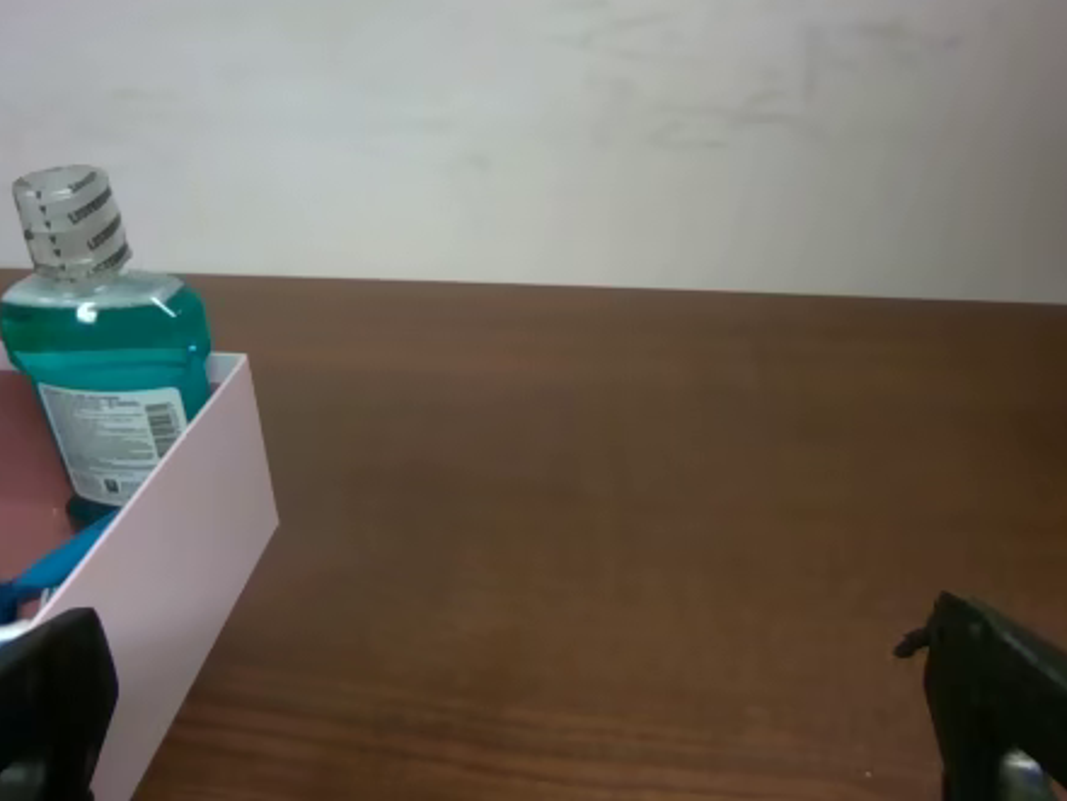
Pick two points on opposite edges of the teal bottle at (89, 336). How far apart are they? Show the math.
Actual span ~ 7.3 cm
Opposite edges: (17, 367), (196, 293)
Span in pixels = sqrt((196 - 17)**2 + (367 - 293)**2) = 194 px
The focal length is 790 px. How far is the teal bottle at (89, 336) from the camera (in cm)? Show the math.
Depth = focal length * actual span / span in pixels = 790 * 7.3 / 194 = 29.7 cm
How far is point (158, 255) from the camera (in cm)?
66.0
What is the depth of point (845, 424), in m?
0.444
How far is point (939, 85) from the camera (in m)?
0.521
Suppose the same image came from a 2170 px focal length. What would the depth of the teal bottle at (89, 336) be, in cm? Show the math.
Depth = focal length * actual span / span in pixels = 2170 * 7.3 / 194 = 81.7 cm
